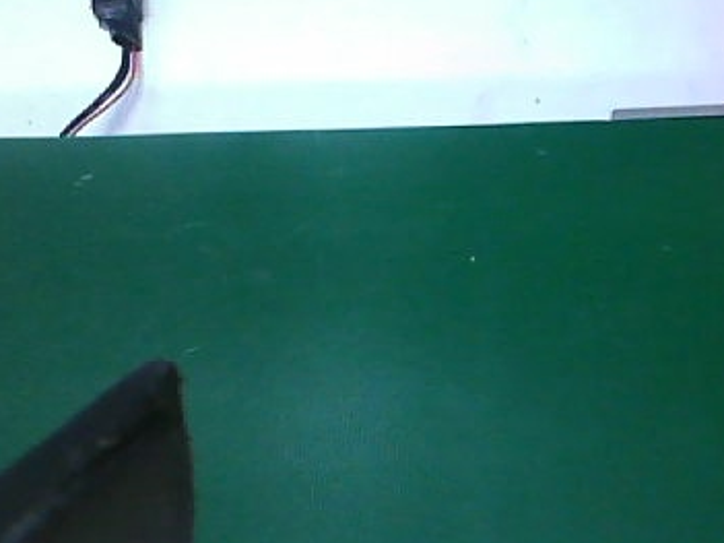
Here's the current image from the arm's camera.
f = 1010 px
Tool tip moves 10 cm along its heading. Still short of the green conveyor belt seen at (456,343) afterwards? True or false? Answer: True
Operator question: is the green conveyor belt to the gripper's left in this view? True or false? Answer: True
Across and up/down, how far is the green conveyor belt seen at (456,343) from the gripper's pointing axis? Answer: 1.3 cm to the left, then 9.6 cm down
